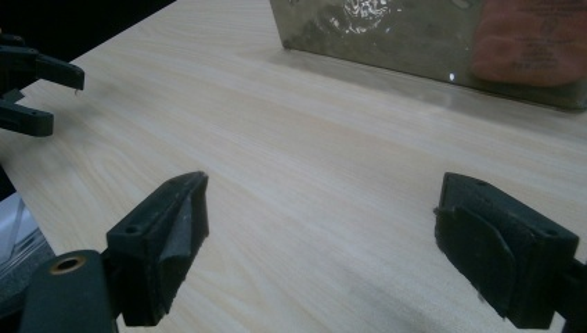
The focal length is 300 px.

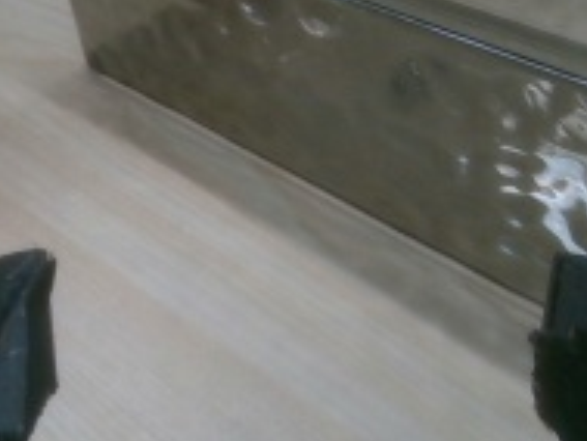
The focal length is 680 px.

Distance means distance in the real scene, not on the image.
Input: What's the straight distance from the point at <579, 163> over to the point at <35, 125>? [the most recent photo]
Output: 20.4 cm
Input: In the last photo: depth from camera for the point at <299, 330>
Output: 20.2 cm
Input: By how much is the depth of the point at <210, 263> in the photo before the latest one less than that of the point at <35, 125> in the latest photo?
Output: 10.0 cm
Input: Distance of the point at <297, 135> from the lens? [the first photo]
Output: 22.6 cm
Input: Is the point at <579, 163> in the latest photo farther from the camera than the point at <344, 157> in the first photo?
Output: no
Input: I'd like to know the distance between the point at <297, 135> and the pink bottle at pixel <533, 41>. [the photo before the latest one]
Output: 15.2 cm
